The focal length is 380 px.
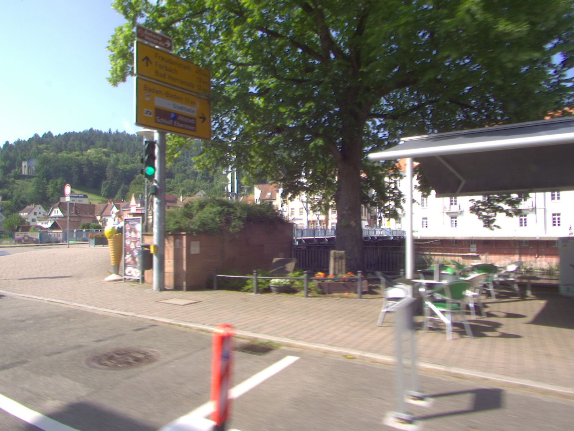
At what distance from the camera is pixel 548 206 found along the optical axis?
52.1 meters

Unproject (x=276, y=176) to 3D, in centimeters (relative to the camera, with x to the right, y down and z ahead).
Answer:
(-46, -150, 1517)

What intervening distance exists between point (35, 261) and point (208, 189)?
7.72 m

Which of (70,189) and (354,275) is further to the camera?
(70,189)

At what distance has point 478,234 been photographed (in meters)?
57.2

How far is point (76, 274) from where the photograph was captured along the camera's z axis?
11329 mm

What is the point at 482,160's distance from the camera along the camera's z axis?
848cm

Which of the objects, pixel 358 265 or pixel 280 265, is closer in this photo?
pixel 280 265

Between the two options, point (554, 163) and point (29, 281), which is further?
point (29, 281)

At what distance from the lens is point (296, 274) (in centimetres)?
947

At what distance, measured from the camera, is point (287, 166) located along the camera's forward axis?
1320 centimetres

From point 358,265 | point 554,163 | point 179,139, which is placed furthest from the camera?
point 179,139

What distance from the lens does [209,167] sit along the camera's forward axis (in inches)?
505

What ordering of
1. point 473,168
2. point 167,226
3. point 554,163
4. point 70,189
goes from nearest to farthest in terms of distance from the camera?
point 554,163, point 473,168, point 167,226, point 70,189

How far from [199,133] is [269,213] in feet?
10.9

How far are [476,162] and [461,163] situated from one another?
0.98 ft

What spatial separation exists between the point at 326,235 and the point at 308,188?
23630 millimetres

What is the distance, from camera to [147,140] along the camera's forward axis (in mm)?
8958

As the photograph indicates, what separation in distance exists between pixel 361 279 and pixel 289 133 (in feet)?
13.4

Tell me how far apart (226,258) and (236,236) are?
0.65m

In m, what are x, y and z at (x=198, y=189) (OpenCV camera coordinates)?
(-2.60, -0.74, 11.05)

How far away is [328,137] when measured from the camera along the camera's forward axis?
1092 centimetres

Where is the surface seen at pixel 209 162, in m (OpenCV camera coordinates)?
(-2.71, -1.77, 13.14)
